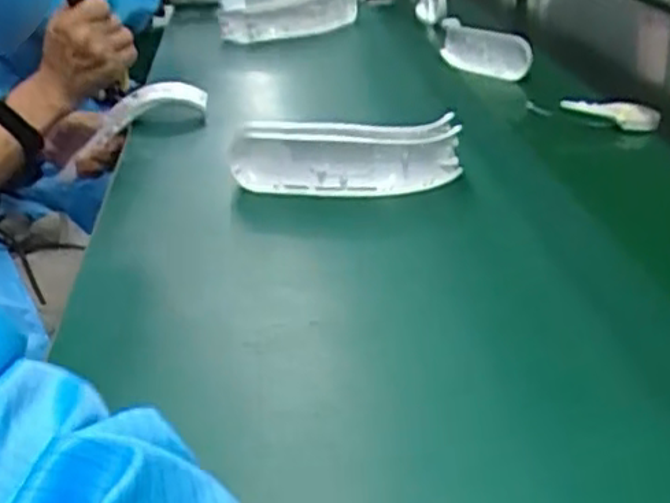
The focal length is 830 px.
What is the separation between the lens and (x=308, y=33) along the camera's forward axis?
1263 millimetres

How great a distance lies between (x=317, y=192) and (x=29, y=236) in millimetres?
424

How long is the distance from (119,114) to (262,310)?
1.551 feet

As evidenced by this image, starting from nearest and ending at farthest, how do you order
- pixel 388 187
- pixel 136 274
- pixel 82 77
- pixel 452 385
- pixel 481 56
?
pixel 452 385 → pixel 136 274 → pixel 388 187 → pixel 82 77 → pixel 481 56

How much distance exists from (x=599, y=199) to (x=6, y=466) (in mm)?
508

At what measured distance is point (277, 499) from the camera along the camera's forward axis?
44.1 cm

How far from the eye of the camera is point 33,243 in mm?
960

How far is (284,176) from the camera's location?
0.723 metres

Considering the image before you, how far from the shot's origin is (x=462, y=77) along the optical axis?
101.0cm

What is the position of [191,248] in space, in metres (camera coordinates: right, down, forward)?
(-0.111, -0.002, 0.646)

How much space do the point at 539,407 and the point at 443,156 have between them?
32.0 centimetres

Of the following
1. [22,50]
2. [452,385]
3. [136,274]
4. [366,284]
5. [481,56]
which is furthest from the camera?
[22,50]

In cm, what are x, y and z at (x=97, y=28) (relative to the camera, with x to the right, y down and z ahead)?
(-22.4, -21.1, 79.5)

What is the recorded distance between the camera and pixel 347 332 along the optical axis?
50.5cm

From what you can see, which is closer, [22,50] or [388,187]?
[388,187]

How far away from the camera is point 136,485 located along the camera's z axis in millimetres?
232

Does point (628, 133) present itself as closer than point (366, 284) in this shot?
No

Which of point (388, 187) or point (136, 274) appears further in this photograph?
point (388, 187)

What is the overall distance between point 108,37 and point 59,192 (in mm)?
557

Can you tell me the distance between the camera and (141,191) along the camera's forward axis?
763 mm

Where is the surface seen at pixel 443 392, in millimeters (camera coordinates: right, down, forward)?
(60, 78, 455)

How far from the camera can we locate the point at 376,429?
0.449 metres
